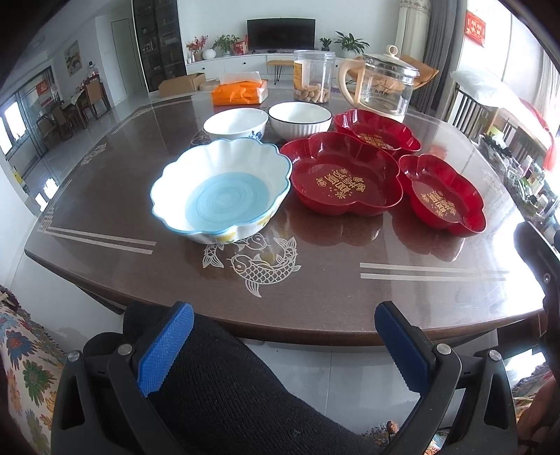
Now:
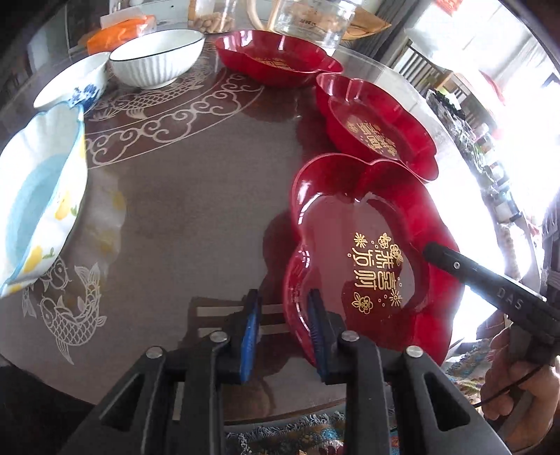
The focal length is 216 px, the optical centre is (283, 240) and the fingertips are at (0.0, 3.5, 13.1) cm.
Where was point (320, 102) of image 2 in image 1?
[404, 184]
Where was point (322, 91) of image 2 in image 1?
[402, 172]
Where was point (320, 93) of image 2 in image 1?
[402, 175]
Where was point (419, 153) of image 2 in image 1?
[471, 209]
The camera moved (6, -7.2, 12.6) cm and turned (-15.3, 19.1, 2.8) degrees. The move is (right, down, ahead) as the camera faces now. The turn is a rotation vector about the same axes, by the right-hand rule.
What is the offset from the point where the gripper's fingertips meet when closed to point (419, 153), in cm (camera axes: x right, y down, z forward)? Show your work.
Match in image 1: (471, 209)
Lens distortion: too large to triangulate
Depth by eye ~ 22.9 cm
Right of the camera ~ 18.2 cm
Down from the camera ~ -11.6 cm
From the fingertips = (right, down, depth) - fingertips = (18.2, -11.6, 22.9) - (0.0, 3.5, 13.1) = (18.2, -15.1, 9.8) cm
Is that point where the fingertips would close? no
